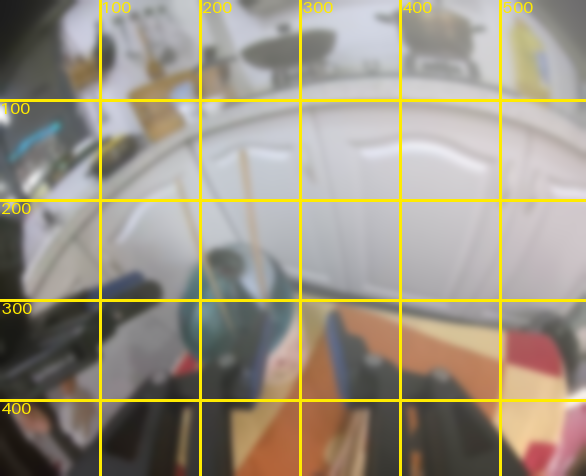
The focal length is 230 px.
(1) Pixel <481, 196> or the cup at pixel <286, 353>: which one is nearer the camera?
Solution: The cup at pixel <286, 353>.
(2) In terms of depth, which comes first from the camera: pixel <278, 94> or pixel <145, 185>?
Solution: Pixel <278, 94>.
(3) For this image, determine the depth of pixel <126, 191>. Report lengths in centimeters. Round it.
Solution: 48 centimeters.
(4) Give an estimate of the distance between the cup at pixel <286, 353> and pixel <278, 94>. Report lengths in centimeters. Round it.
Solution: 46 centimeters.
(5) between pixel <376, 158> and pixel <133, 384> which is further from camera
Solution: Pixel <133, 384>.
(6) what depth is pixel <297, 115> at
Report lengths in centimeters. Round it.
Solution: 41 centimeters.
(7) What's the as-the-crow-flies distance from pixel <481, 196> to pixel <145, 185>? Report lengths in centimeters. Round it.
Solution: 85 centimeters.
